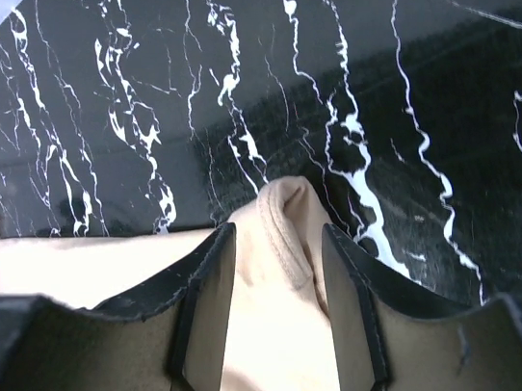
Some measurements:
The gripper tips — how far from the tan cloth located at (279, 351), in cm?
11.9
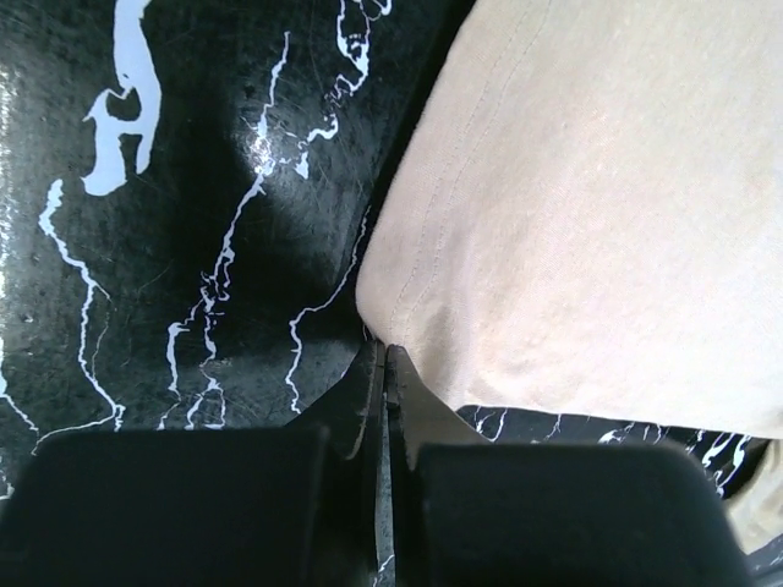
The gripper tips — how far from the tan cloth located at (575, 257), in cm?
8.7
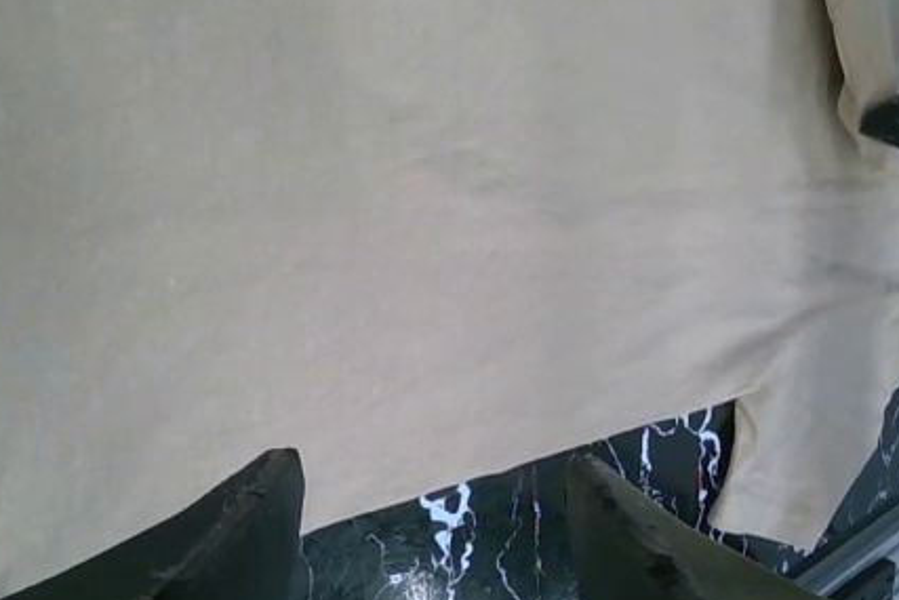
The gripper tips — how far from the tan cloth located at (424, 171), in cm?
17.9
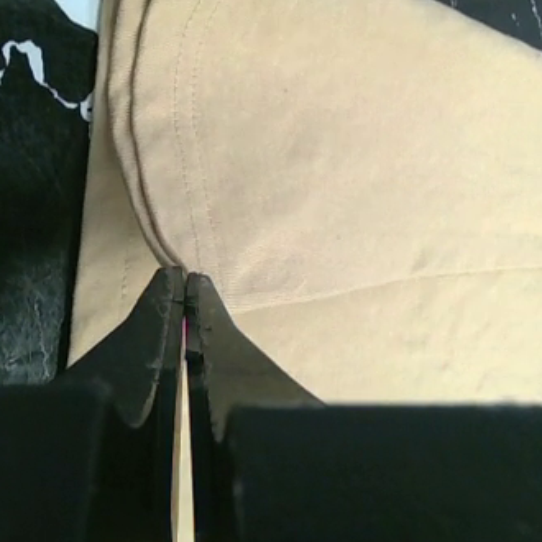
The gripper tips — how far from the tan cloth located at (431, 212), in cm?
15.1
